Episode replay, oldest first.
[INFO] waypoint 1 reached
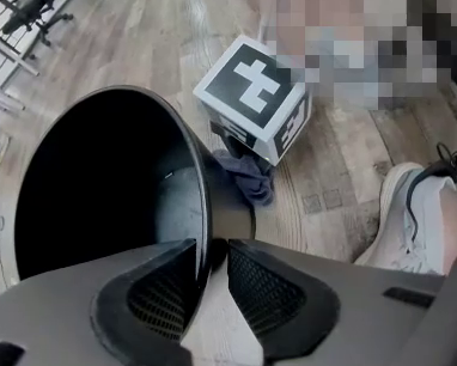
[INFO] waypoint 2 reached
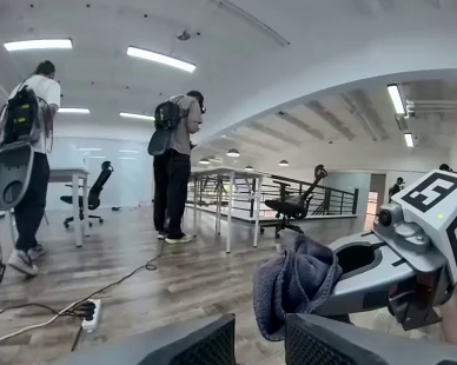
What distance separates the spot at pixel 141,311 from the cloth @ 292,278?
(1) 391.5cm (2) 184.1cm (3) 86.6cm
(3) 86.6cm

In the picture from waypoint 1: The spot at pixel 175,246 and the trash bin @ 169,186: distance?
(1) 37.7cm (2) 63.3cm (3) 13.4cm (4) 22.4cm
(3) 13.4cm

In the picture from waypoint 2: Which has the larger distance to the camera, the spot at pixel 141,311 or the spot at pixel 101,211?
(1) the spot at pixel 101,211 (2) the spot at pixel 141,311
(1) the spot at pixel 101,211

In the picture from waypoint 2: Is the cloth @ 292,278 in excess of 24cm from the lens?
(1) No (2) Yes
(1) No

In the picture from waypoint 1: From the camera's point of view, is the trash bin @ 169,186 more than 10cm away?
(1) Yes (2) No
(1) Yes

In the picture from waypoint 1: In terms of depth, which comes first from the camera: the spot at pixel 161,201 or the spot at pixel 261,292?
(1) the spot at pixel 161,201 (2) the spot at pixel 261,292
(2) the spot at pixel 261,292

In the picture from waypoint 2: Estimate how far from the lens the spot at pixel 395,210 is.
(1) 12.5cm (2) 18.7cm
(1) 12.5cm

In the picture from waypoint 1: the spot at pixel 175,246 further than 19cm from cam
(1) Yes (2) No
(2) No

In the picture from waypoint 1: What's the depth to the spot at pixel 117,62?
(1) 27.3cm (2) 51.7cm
(2) 51.7cm

